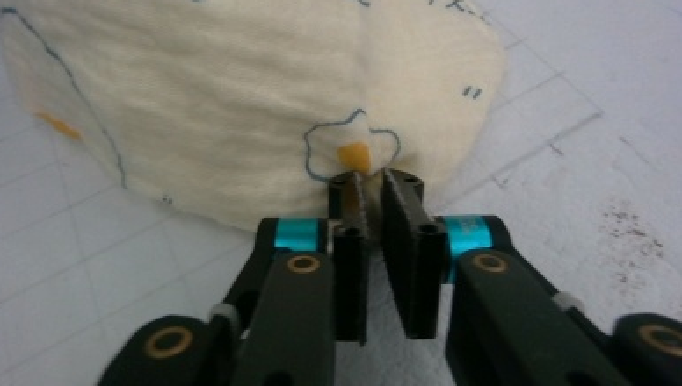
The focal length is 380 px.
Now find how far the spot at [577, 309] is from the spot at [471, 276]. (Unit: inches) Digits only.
0.7
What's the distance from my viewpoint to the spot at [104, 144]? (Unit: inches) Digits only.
3.8
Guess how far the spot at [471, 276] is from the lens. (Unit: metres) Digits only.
0.066
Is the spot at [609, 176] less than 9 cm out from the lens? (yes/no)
No
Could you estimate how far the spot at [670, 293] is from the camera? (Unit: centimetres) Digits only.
10.3
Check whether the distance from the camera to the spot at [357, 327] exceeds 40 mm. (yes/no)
Yes
